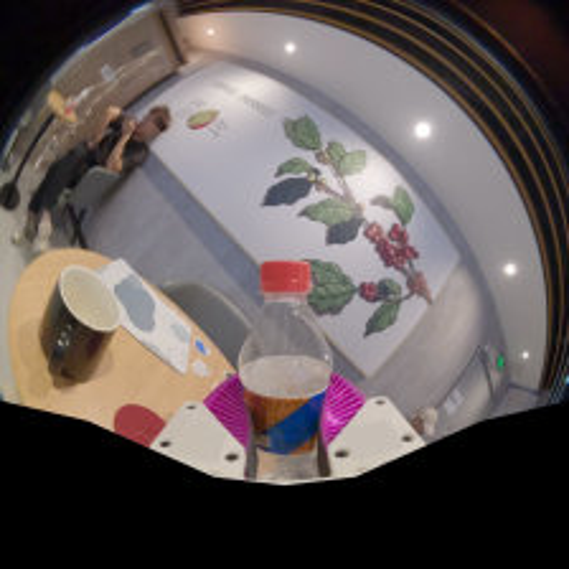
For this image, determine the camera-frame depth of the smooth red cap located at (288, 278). 11.3 cm
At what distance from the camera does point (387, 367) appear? 136.2 cm
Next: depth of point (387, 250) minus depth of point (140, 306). 91.0 cm
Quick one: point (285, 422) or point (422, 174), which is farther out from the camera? point (422, 174)
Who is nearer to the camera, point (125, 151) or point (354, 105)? point (125, 151)
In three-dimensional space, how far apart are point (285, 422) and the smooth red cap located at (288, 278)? 7.8 cm
